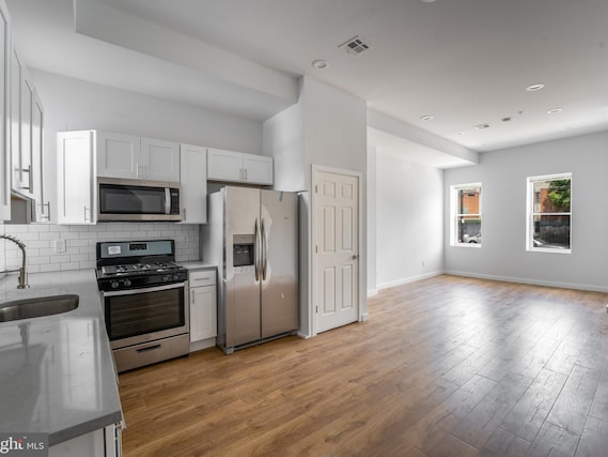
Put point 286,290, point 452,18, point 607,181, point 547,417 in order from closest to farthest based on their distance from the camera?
1. point 547,417
2. point 452,18
3. point 286,290
4. point 607,181

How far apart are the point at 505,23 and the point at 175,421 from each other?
4111mm

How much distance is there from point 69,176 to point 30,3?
1.37 metres

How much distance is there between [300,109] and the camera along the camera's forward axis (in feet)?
12.1

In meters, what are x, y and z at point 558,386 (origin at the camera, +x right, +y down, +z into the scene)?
(2.10, 1.31, 2.49)

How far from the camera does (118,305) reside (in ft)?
9.36

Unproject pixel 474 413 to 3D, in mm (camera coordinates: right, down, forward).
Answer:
(1226, 1322, 2180)

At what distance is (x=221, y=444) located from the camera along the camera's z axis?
6.47ft

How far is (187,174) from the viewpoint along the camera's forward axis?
3.58 meters

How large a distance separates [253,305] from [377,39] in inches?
117

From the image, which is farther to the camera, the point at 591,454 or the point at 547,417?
the point at 547,417

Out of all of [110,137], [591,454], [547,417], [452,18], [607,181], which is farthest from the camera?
[607,181]

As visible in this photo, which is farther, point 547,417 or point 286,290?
point 286,290

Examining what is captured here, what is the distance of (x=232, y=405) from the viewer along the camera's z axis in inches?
94.2

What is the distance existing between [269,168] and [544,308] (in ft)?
15.6

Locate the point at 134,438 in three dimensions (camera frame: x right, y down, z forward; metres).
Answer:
(-1.09, 1.34, 2.05)

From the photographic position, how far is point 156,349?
10.0 ft

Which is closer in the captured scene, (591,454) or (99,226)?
(591,454)

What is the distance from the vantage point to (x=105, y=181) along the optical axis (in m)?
3.09

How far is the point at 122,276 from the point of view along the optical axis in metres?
2.85

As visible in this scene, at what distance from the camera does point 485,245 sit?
23.8 feet

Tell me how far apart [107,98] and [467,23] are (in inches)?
143

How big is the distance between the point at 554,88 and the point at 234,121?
416cm
